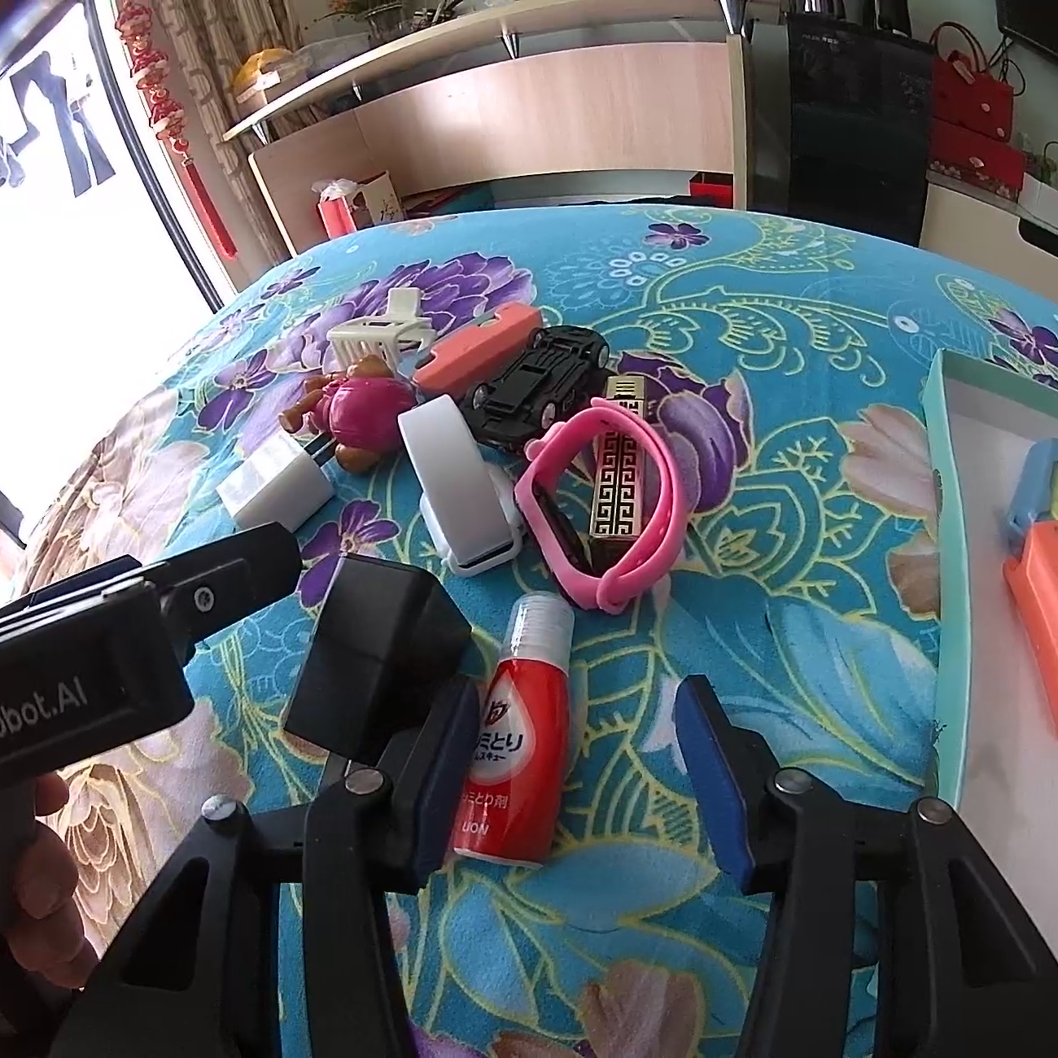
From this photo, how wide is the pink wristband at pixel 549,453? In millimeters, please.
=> approx. 46 mm
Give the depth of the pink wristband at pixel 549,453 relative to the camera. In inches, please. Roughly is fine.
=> approx. 6 in
